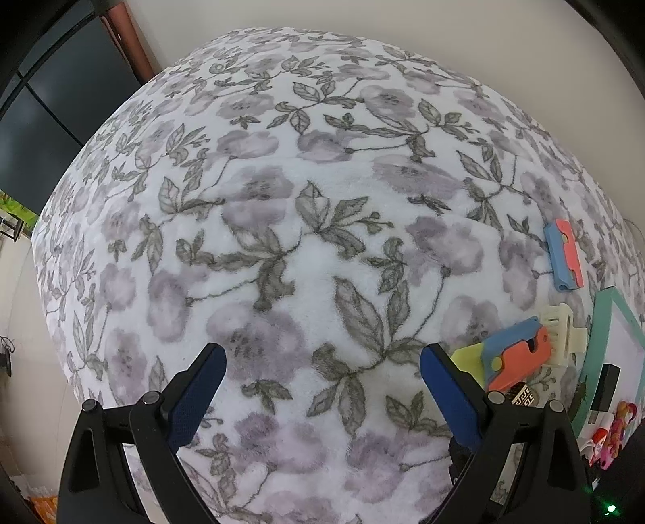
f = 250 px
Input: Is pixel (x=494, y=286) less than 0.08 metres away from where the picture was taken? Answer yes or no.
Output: no
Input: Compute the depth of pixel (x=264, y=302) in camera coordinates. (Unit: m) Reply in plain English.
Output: The range from the camera to pixel (x=264, y=302) is 0.169 metres.
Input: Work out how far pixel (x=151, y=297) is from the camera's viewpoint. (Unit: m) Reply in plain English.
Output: Measured from the camera, pixel (x=151, y=297) is 0.176 metres away.
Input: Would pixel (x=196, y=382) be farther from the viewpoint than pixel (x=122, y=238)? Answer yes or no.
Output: no
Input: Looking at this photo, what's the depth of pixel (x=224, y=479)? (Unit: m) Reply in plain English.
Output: Looking through the camera, pixel (x=224, y=479) is about 0.134 metres away.
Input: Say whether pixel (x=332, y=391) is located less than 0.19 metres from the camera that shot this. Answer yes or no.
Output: yes
